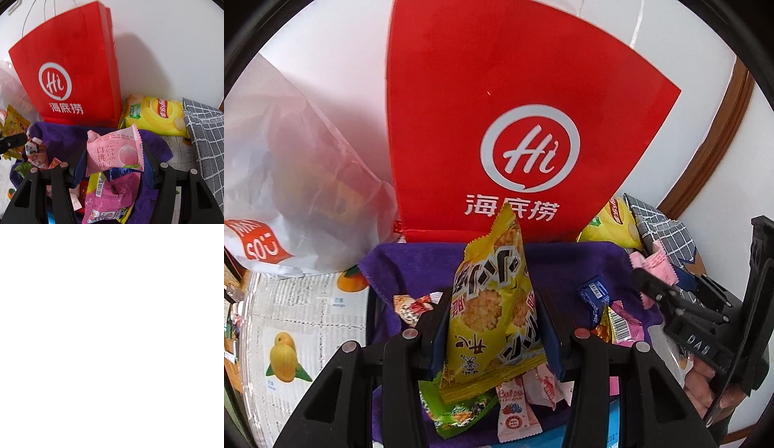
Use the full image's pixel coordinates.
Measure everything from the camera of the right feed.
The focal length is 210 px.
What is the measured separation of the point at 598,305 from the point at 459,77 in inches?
11.00

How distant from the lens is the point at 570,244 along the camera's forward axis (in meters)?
0.271

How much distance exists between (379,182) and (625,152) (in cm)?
26.5

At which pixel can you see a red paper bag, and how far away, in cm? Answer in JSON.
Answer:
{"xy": [499, 120], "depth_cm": 13.2}

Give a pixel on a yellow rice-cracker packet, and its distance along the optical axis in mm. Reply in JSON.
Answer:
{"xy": [492, 303], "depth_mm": 84}

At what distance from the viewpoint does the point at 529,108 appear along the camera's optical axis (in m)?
0.126

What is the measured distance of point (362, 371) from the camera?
0.056 meters

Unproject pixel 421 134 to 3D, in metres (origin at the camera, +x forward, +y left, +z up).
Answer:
(0.130, 0.052, 0.074)

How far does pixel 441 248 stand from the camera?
0.224 metres

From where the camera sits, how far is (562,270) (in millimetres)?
276

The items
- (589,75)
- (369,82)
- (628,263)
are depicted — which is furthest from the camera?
(628,263)

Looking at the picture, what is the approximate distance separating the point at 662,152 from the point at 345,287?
623mm

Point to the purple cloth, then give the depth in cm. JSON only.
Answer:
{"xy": [416, 265], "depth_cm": 22.2}

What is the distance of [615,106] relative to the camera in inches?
4.77

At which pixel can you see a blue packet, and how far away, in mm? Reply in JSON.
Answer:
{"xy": [595, 298], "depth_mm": 248}

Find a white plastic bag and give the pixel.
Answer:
(293, 193)

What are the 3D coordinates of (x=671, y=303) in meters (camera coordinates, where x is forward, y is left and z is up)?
(0.114, -0.135, -0.048)

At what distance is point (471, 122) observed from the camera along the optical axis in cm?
13.0

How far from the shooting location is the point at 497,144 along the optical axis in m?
0.148

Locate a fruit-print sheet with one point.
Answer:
[302, 323]

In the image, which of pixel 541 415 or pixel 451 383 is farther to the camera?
pixel 541 415

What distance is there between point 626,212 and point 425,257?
0.362 metres

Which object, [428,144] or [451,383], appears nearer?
[451,383]
